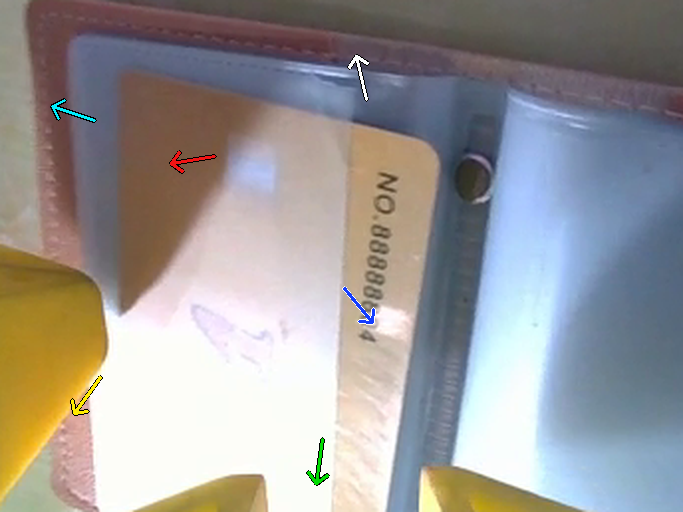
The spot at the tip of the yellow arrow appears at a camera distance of 16.4 cm.
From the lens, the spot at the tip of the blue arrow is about 11.2 cm away.
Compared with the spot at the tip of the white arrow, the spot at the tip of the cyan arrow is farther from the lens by 3.0 cm.
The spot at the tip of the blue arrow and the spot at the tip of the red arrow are 4.0 cm apart.
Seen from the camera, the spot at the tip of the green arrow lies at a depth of 12.9 cm.
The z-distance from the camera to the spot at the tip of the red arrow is 12.1 cm.
